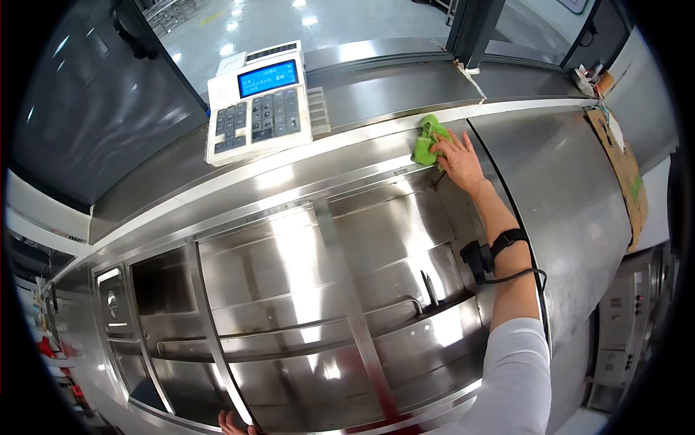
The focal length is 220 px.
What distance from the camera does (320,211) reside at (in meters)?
0.450

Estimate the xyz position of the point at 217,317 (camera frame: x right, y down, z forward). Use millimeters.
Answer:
(-541, 471, 731)

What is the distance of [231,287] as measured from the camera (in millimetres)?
723

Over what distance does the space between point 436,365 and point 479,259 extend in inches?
16.75

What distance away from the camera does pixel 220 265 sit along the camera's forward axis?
0.740 metres

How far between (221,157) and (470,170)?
1.523 ft

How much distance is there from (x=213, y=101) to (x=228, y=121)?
7.2 centimetres

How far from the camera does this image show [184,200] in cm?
43.6

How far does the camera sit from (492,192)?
0.348 metres

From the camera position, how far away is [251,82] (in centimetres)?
34.8

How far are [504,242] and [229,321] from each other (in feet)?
3.138

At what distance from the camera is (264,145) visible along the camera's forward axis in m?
0.338

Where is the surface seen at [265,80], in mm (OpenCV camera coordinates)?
(-150, -233, 350)

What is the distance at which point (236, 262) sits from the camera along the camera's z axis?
0.724 metres

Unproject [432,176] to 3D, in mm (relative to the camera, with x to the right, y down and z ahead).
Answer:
(250, -82, 612)

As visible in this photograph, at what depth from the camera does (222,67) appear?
37.3 cm
